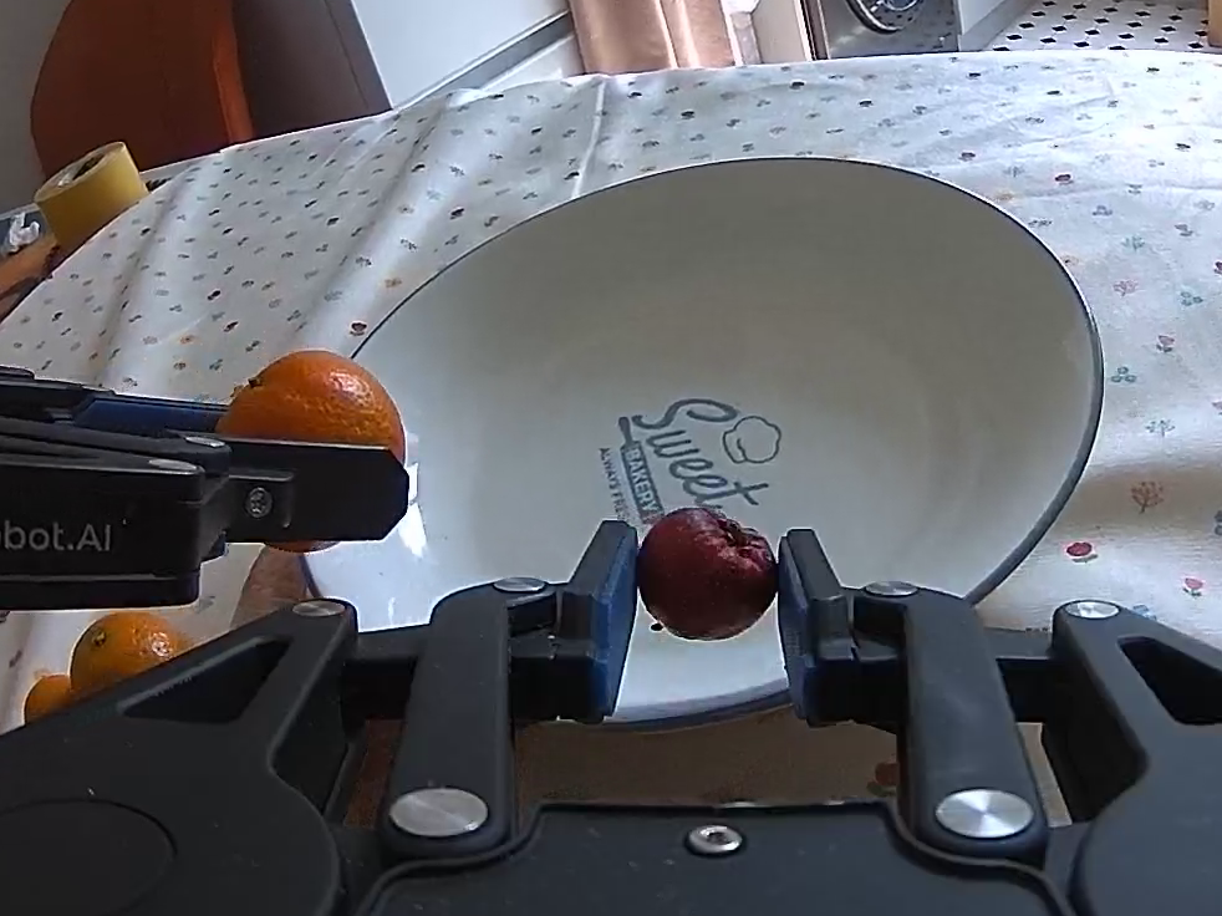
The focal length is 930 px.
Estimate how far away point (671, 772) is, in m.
0.179
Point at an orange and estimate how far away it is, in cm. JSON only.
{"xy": [123, 644], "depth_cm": 19.5}
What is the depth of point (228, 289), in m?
0.418
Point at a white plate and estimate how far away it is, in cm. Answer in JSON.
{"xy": [849, 351], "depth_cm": 26.6}
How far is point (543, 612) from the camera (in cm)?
10.1
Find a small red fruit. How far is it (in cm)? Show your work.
Pixel: (703, 570)
Endpoints: (706, 509), (706, 639)
Size in pixels = 639 − 509 = 130 px
Physical size ≈ 1.9 cm
Distance = focal length × physical size ÷ size in pixels = 930 × 1.9 ÷ 130 = 13.6 cm
